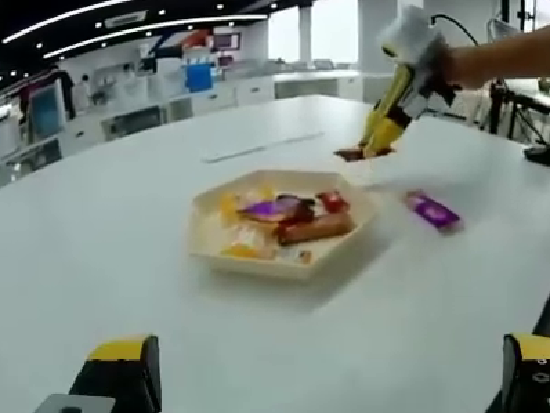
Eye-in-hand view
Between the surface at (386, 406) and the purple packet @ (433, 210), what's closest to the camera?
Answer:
the surface at (386, 406)
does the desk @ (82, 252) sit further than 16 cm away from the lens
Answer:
yes
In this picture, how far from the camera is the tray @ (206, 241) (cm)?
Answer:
about 31.9 cm
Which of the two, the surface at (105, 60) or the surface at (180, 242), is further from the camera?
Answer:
the surface at (105, 60)
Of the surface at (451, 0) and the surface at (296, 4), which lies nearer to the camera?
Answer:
the surface at (451, 0)
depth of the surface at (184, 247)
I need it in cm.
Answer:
about 32.9 cm
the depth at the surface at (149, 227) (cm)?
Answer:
about 38.0 cm
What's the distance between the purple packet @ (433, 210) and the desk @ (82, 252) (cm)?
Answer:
about 46.8 cm
